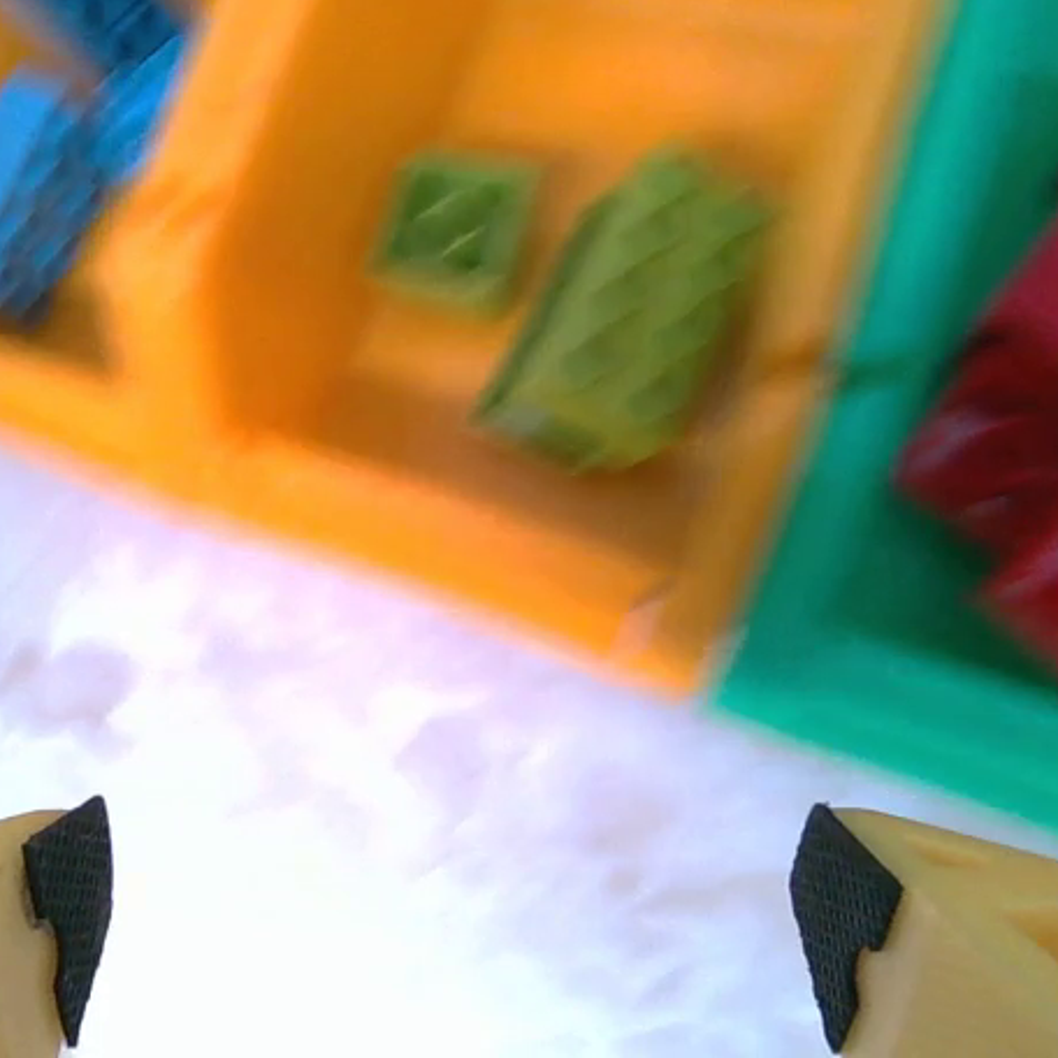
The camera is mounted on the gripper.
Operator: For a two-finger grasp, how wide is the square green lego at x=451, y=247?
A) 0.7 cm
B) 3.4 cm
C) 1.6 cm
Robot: B) 3.4 cm
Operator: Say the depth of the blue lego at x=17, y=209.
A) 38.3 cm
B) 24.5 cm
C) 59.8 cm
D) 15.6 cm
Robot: B) 24.5 cm
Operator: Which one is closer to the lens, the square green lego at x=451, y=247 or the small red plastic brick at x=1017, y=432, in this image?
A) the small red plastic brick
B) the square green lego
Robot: A) the small red plastic brick
